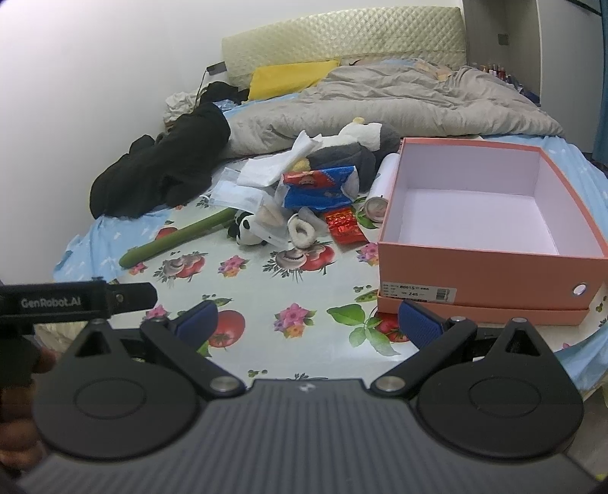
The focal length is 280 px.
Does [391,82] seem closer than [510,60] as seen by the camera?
Yes

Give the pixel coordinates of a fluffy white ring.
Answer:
(302,232)

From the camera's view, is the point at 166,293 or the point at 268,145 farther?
the point at 268,145

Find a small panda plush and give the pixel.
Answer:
(245, 228)

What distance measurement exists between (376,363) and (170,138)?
0.801 metres

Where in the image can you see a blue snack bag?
(319, 186)

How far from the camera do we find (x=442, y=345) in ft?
0.251

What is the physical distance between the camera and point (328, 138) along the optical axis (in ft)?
1.938

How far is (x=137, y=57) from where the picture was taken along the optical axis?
4.645ft

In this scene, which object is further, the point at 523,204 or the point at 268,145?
the point at 268,145

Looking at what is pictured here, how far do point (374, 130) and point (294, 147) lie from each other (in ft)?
0.669

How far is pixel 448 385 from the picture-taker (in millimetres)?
56

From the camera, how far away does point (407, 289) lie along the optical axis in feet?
1.032

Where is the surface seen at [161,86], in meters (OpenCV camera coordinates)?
(-1.108, -1.147, 1.713)

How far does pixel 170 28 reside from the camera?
5.485 ft

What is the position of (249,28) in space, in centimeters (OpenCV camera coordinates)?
(-44.4, -159.9, 169.8)

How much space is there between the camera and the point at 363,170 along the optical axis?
0.590 meters

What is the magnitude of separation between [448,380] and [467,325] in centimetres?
3.7

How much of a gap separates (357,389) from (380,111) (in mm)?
836

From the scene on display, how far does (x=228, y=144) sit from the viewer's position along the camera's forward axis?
2.948 feet

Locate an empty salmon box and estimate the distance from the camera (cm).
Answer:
(490, 262), 24.7 cm
